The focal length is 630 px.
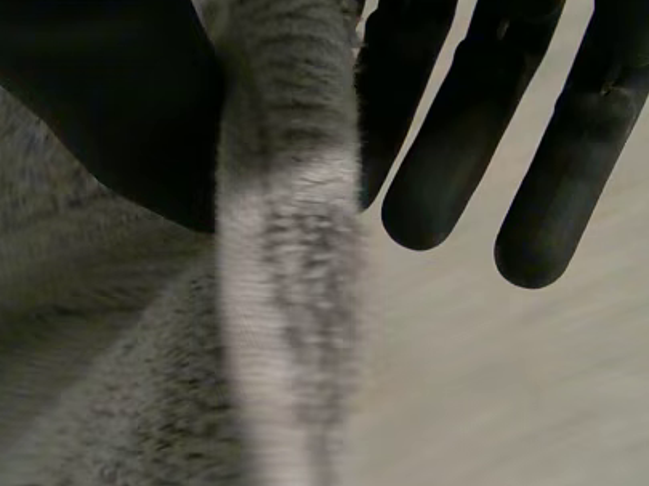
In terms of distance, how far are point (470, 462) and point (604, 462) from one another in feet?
0.382

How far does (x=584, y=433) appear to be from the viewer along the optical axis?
0.542 meters

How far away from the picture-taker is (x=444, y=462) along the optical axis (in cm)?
57.8

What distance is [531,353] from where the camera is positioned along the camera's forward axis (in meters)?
0.550

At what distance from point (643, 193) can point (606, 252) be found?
57 millimetres

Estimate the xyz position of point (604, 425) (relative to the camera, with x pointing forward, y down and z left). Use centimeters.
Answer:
(53.7, 15.9, -24.4)

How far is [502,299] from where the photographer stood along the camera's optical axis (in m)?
0.554

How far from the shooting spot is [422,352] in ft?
1.892

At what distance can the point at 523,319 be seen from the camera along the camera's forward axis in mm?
550

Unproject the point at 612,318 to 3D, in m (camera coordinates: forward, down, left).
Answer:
(0.529, 0.064, -0.246)

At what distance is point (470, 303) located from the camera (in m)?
0.562

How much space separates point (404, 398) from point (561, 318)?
0.159m

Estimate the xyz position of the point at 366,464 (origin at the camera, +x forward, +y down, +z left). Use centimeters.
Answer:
(59.9, 21.3, -4.0)

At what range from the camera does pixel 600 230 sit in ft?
1.733

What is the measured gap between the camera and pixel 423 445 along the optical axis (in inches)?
22.91
